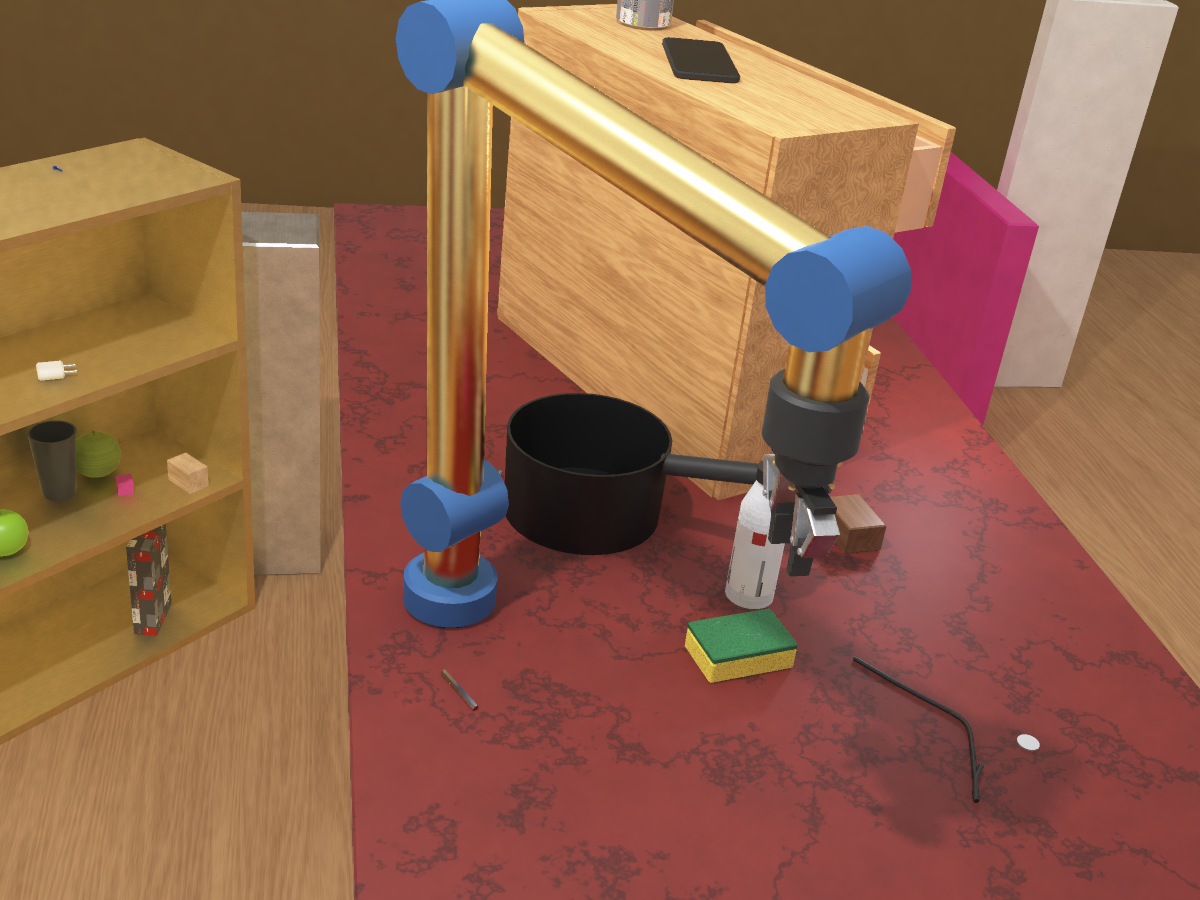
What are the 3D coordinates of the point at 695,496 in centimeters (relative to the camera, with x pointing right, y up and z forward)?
(10.4, -5.1, 148.2)

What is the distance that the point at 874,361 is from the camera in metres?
1.549

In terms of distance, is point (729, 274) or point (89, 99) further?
point (89, 99)

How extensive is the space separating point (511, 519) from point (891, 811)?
0.494 m

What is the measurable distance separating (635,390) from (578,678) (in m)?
0.462

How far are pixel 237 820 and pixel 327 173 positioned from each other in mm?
2431

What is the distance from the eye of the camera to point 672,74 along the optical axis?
1.435 metres

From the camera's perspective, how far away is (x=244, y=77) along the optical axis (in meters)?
3.786

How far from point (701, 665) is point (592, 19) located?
0.814m

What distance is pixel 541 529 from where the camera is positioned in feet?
4.468

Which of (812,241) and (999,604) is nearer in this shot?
(812,241)

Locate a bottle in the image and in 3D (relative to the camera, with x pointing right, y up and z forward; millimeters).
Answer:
[754,552], at (146, -97, 1283)

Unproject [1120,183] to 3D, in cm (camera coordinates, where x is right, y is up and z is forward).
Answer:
(121.9, 62.4, 317.5)

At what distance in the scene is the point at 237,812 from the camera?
1957 mm

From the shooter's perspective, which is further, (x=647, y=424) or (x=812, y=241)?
(x=647, y=424)

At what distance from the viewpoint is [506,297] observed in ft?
5.870

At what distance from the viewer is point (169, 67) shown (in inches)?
147.58

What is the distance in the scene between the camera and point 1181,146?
13.872 feet

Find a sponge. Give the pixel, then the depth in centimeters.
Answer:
[740,645], 121.8 centimeters
